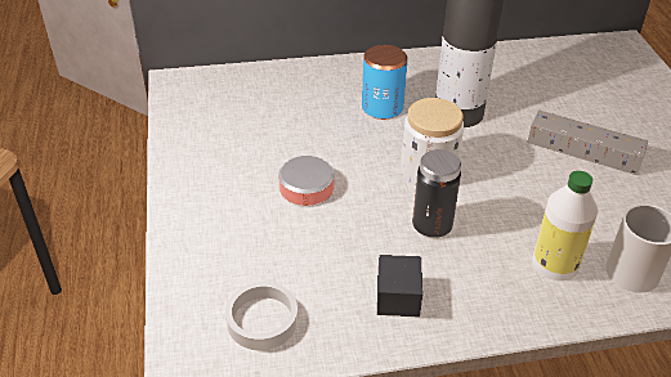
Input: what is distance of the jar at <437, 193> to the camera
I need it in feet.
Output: Relative to the camera, the jar at <437, 193> sits at a depth of 3.4 ft.
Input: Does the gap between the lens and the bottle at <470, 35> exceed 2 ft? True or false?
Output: True
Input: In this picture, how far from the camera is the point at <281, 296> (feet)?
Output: The point at <281, 296> sits 3.3 ft from the camera.
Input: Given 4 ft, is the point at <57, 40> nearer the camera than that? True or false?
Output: False
